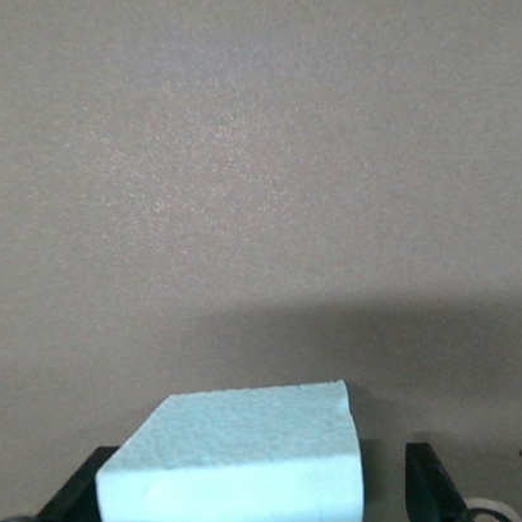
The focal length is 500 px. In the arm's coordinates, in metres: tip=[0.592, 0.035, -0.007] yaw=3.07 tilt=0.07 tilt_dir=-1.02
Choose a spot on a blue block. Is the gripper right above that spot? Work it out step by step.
Blue block: pixel (233, 491)
Spot straight below the gripper: (267, 478)
Offset right in the picture: about -0.001 m
Offset up in the picture: about 0.022 m, after correcting for the viewing angle (in raw pixels, the point is below the landing spot)
Picture right, in the arm's axes = (cos(yaw), sin(yaw)) = (cos(3.07), sin(3.07)) = (-0.997, 0.072)
Picture up, in the arm's axes = (-sin(yaw), cos(yaw)) = (-0.072, -0.997)
Move = offset right * picture right + offset up * picture up = -0.001 * (-0.997, 0.072) + 0.022 * (-0.072, -0.997) = (-0.001, -0.022) m
Goal = tip + move = (0.592, 0.035) + (-0.001, -0.022) = (0.591, 0.013) m
Distance to move = sqrt((-0.001)^2 + (-0.022)^2) = 0.022 m
Lined up (within 0.02 m)? 0.022 >= 0.02, so no
